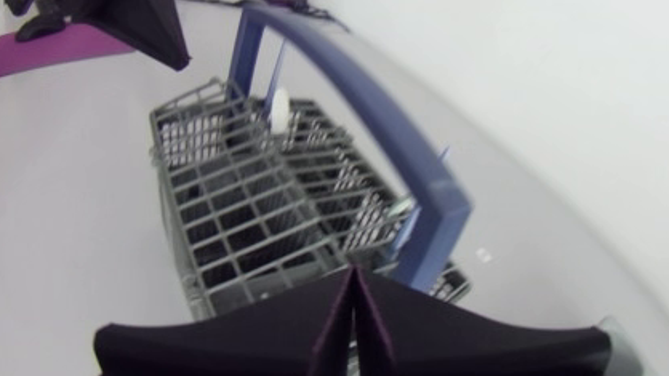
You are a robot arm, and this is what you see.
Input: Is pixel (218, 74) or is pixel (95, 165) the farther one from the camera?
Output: Of pixel (218, 74) and pixel (95, 165), the camera is farther from pixel (218, 74).
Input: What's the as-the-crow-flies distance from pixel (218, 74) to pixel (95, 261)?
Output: The distance from pixel (218, 74) to pixel (95, 261) is 39.3cm.
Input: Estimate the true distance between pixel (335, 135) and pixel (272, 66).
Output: The estimated distance from pixel (272, 66) to pixel (335, 135) is 40.8cm.
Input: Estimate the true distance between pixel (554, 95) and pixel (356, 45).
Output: Measured in 3D, the distance from pixel (554, 95) to pixel (356, 45) is 49.8cm.
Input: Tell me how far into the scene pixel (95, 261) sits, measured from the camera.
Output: Along the camera's viewing axis, pixel (95, 261) is 27.0cm out.
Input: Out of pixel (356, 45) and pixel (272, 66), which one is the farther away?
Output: Comparing pixel (272, 66) and pixel (356, 45), the more distant object is pixel (356, 45).
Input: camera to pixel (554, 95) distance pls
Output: From where the picture was taken, pixel (554, 95) is about 53.4cm away.
